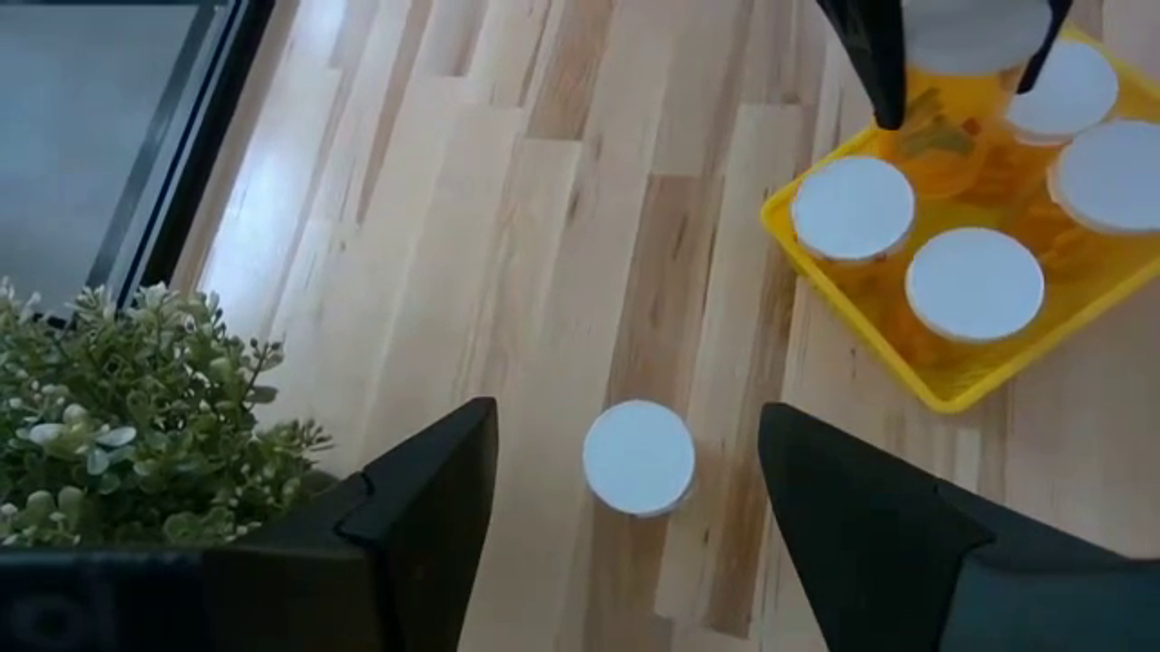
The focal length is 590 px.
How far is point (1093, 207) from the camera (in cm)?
21.5
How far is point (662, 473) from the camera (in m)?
0.228
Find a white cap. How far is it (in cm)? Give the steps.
Position in the image: (638, 442)
Edge pixels: (639, 401), (639, 515)
Size in the image = 515 − 401 = 114 px
True size ≈ 4.4 cm
Depth = focal length × true size / size in the image = 590 × 4.4 / 114 = 22.8 cm
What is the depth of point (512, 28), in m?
0.391
